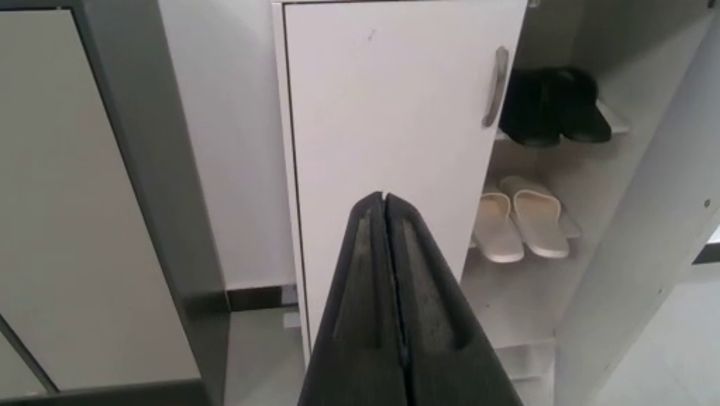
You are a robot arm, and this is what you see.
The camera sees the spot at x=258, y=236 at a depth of 0.947 m.
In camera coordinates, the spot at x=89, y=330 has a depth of 0.668 m.
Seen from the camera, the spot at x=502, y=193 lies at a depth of 0.841 m.
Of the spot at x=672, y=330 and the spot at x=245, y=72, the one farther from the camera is the spot at x=672, y=330.
